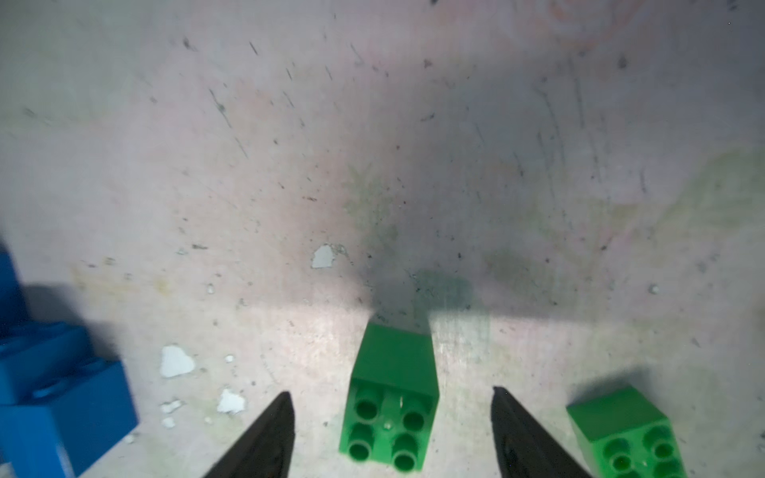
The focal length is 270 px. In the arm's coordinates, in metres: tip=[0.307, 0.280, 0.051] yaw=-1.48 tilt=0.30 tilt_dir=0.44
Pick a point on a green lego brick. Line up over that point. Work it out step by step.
Green lego brick: at (622, 430)
Where the gripper would land: (387, 399)
Offset right in the image ≈ 0.096 m
Offset up in the image ≈ -0.024 m
Image right, in the arm's axes = (cos(yaw), sin(yaw)) = (cos(-1.48), sin(-1.48)) = (0.091, -0.996)
Image up, in the arm's axes = (-sin(yaw), cos(yaw)) = (0.996, 0.091)
Move = offset right × image right + offset up × image up = 0.096 × (0.091, -0.996) + (-0.024) × (0.996, 0.091) = (-0.015, -0.098) m
Target = tip + move = (0.307, 0.280) + (-0.015, -0.098) = (0.292, 0.182) m
Length of the move = √((-0.015)² + (-0.098)²) = 0.099 m
Lined up to begin with (within 0.02 m)? 0.099 ≥ 0.02, so no
